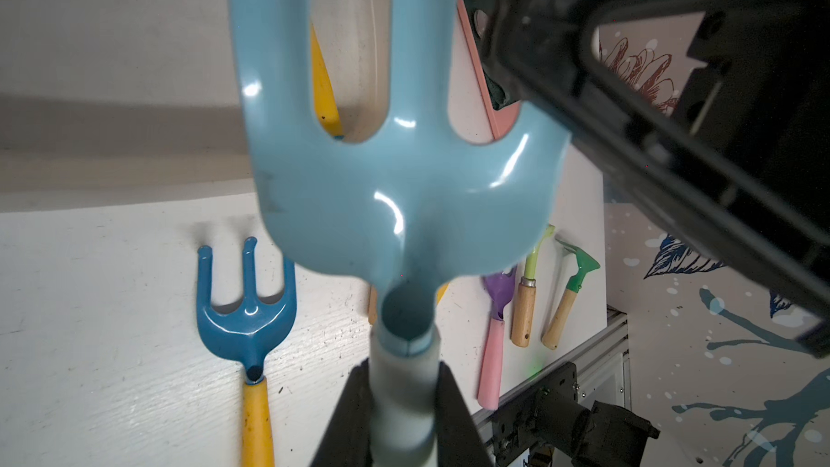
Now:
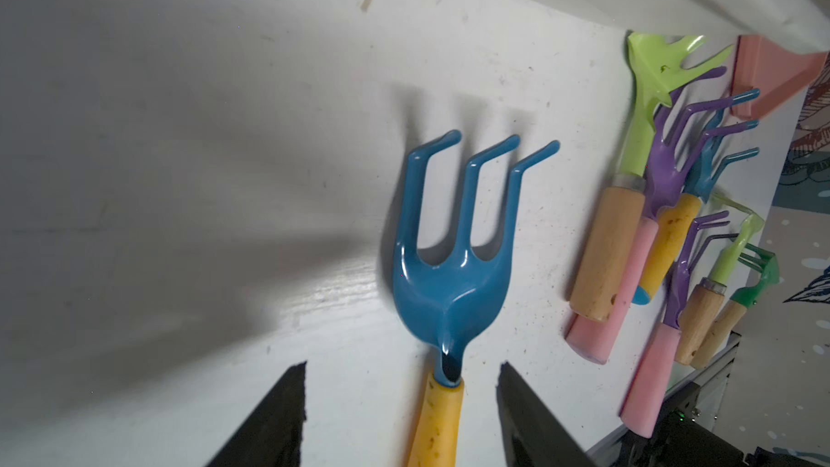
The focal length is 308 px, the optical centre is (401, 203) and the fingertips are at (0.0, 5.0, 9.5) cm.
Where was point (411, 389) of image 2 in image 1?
[237, 393]
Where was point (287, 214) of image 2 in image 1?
[125, 304]
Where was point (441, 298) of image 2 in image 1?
[244, 332]
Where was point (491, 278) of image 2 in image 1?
[281, 313]
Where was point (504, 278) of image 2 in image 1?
[292, 311]
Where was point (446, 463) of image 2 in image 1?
[259, 433]
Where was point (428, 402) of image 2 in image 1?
[243, 397]
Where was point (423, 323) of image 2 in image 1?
[228, 349]
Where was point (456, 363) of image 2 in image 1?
[258, 369]
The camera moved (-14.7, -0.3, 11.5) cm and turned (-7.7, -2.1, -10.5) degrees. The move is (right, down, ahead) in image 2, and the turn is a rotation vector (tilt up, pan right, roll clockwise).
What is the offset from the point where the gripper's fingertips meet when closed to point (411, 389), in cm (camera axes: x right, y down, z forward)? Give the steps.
In image 1: (237, 393)
Lens distortion: small
Without the rotation = (237, 393) rotated by (7.7, 2.1, 10.5) degrees = (235, 309)
Shift in x = 235 - 411 = -176 px
Pixels from centre = 235 - 401 = -166 px
Depth = (focal length × move right - pixels from centre × move ahead) / shift = (308 × (-14.7) - (-166) × 11.5) / (-176) = (-4527.6 - (-1909)) / (-176) = -2618.6 / (-176) = 14.9 cm
Right of the camera ≈ 0.5 cm
Down from the camera ≈ 8.4 cm
Offset = (right, down, depth) - fingertips = (0.5, 8.4, 14.9) - (0.0, 5.0, 9.5) = (0.5, 3.4, 5.4) cm
Between the fingers? no
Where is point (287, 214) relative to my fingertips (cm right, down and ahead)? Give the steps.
In image 1: (125, 304)
Lens distortion: small
Without the rotation = (125, 304) rotated by (7.7, 2.1, 10.5) degrees = (141, 210)
Shift in x = 141 - 287 = -146 px
Pixels from centre = 141 - 401 = -260 px
Depth = (focal length × move right - pixels from centre × move ahead) / shift = (308 × (-14.7) - (-260) × 11.5) / (-146) = (-4527.6 - (-2990)) / (-146) = -1537.6 / (-146) = 10.5 cm
Right of the camera = (x - centre x) × depth / focal length = (287 - 401) × 10.5 / 308 = -3.9 cm
Down from the camera = (y - centre y) × depth / focal length = (214 - 203) × 10.5 / 308 = 0.4 cm
Offset = (right, down, depth) - fingertips = (-3.9, 0.4, 10.5) - (0.0, 5.0, 9.5) = (-3.9, -4.6, 1.0) cm
Between the fingers? no
